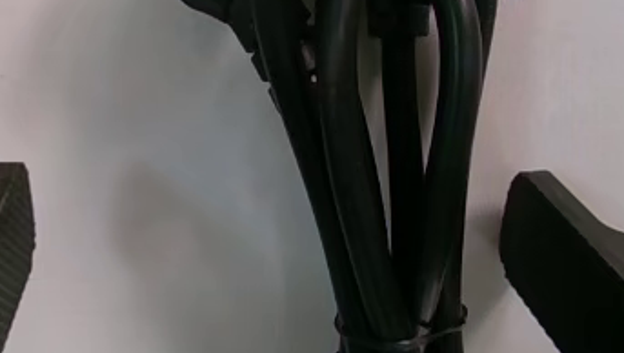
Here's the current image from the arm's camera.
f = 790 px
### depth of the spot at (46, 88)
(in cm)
18.2 centimetres

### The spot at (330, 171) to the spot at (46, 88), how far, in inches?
3.3 inches

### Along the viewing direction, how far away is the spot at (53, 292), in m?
0.189 metres

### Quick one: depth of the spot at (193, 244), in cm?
18.1 centimetres

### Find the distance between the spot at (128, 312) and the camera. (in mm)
187 millimetres

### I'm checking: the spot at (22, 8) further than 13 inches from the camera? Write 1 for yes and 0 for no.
0

